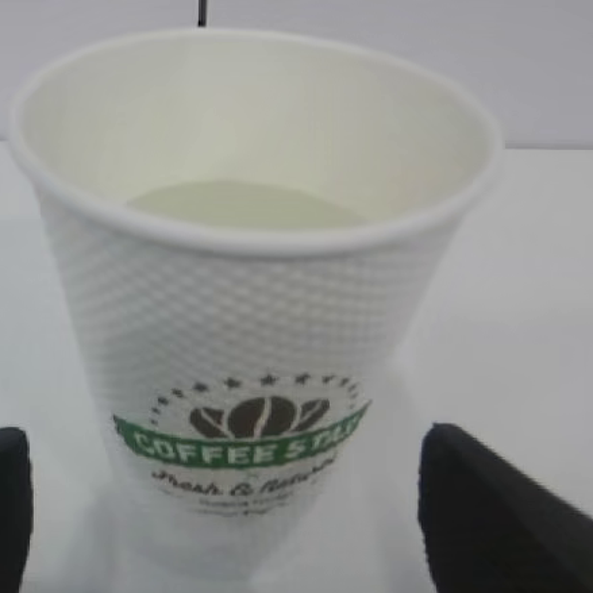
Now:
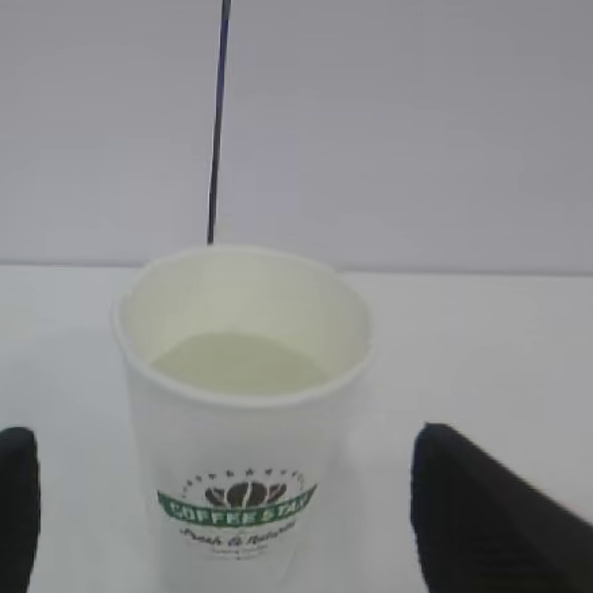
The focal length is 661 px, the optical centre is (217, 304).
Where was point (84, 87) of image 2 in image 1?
out of view
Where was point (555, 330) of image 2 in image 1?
out of view
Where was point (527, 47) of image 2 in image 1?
out of view
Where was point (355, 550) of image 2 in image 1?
hidden
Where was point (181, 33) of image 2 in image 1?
out of view
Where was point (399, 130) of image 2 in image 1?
out of view
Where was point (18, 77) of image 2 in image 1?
out of view
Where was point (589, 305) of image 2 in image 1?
out of view
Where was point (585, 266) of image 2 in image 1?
out of view
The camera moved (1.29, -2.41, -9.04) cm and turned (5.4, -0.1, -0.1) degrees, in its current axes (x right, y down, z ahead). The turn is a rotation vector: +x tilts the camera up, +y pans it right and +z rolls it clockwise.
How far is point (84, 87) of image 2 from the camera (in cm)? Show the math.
In image 1: out of view, so can't triangulate
Depth ≈ 45.4 cm
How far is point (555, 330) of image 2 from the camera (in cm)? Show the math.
In image 1: out of view, so can't triangulate
Depth ≈ 51.1 cm
